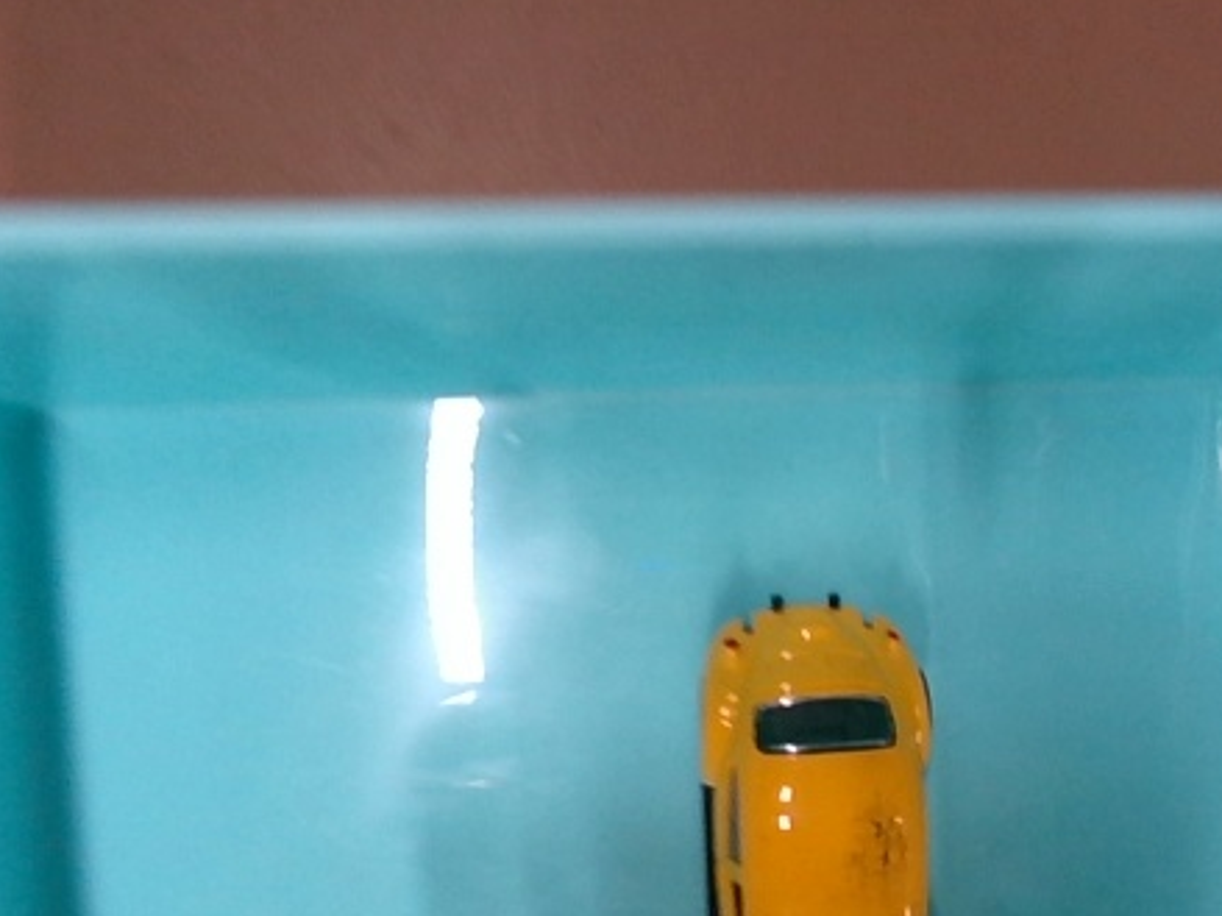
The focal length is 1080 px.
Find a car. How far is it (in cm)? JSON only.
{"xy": [819, 864], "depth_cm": 19.1}
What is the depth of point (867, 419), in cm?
23.0
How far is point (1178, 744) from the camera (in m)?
0.237
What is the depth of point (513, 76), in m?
0.221
